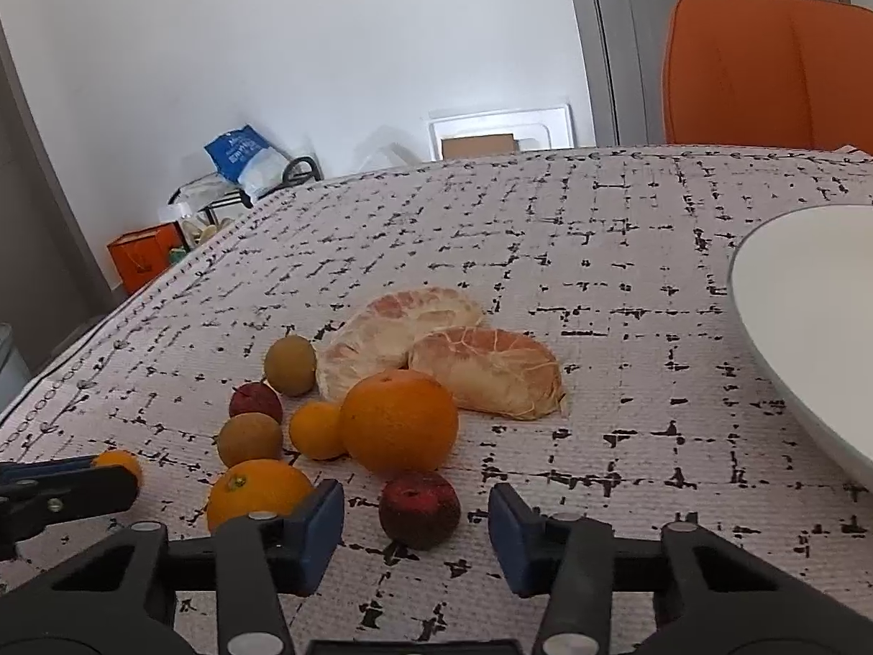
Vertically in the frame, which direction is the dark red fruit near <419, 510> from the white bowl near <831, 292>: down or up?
down
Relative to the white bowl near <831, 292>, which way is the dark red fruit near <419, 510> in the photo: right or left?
left
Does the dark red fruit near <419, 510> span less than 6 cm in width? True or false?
true
